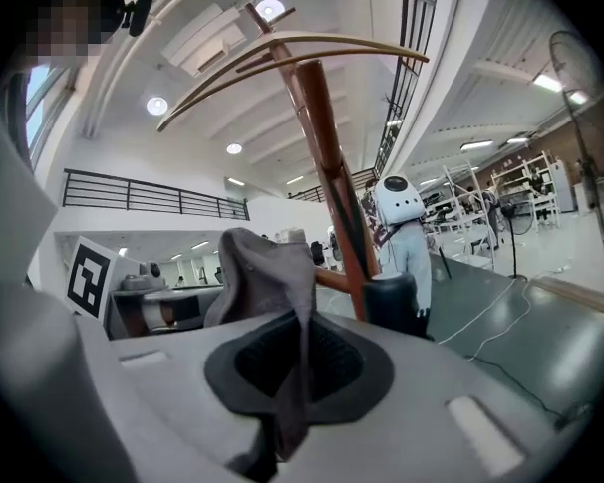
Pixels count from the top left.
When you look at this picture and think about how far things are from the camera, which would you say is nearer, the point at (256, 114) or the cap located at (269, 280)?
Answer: The cap located at (269, 280).
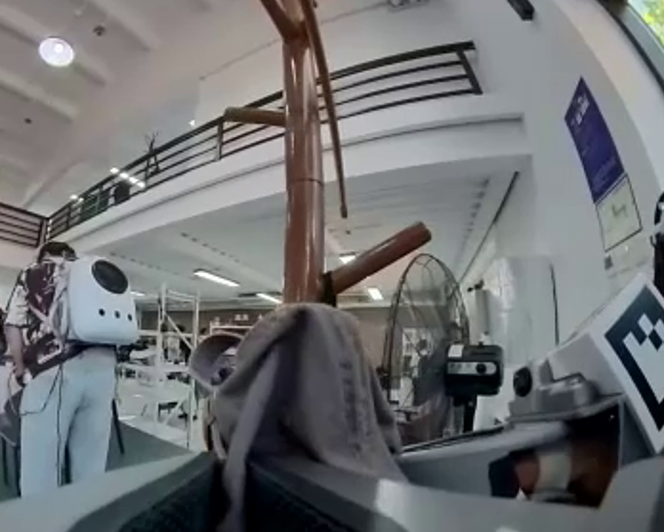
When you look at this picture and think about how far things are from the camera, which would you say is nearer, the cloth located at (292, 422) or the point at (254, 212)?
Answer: The cloth located at (292, 422).
